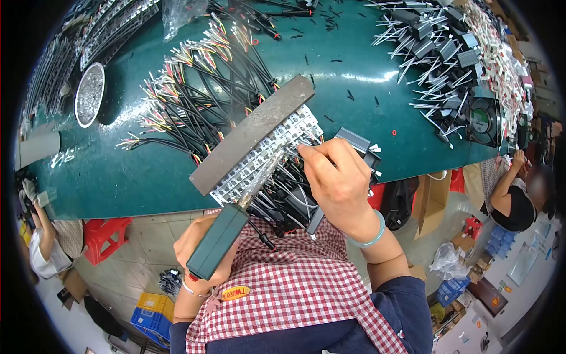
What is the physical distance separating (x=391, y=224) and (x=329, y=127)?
54.6 centimetres

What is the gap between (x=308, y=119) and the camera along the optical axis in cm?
23.9

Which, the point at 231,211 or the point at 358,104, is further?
the point at 358,104

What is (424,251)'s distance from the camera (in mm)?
1396

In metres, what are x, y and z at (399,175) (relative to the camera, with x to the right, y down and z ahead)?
(0.217, -0.005, 0.312)

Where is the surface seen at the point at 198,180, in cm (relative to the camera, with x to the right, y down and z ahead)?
(-12.0, 0.4, 22.1)

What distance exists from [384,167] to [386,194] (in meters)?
0.324

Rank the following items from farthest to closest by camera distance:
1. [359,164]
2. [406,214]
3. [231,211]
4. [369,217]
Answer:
[406,214]
[369,217]
[359,164]
[231,211]

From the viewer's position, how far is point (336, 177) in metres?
0.184

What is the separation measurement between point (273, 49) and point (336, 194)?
22.8 centimetres

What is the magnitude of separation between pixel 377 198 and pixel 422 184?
1.486 feet

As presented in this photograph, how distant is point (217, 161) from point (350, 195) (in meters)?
0.164

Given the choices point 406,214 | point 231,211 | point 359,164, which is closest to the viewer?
point 231,211

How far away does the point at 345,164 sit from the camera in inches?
7.55

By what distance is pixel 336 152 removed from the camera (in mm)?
198

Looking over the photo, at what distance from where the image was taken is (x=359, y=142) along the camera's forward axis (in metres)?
0.239

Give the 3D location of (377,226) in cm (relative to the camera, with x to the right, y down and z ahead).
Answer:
(13.8, 7.6, 25.5)

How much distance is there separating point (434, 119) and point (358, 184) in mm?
295

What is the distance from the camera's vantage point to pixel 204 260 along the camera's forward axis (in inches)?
5.54

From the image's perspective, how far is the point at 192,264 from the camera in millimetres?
136

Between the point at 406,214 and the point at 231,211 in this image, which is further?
the point at 406,214

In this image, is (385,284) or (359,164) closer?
(359,164)

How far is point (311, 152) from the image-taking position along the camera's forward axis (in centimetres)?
20.8
